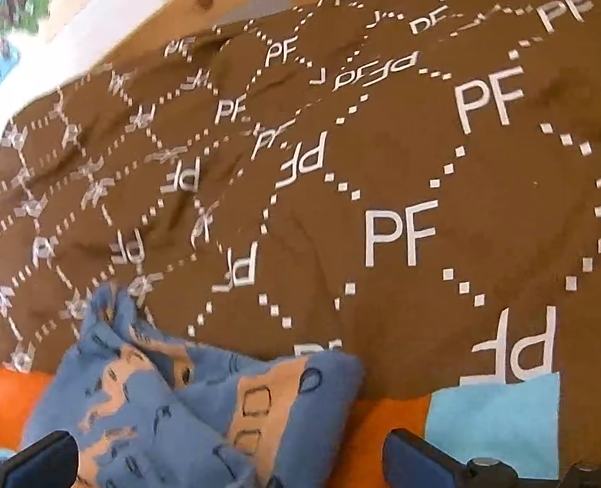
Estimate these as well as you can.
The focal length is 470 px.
Estimate the distance from the camera to pixel x=553, y=309.
A. 0.138 metres B. 0.264 metres C. 0.073 metres D. 0.502 metres
Answer: A
Distance from pixel x=553, y=309 to pixel x=520, y=227?
A. 0.035 metres B. 0.052 metres C. 0.024 metres
Answer: A
Check which of pixel x=65, y=71 and pixel x=520, y=227 is farther from the camera.
A. pixel x=65, y=71 B. pixel x=520, y=227
Answer: A
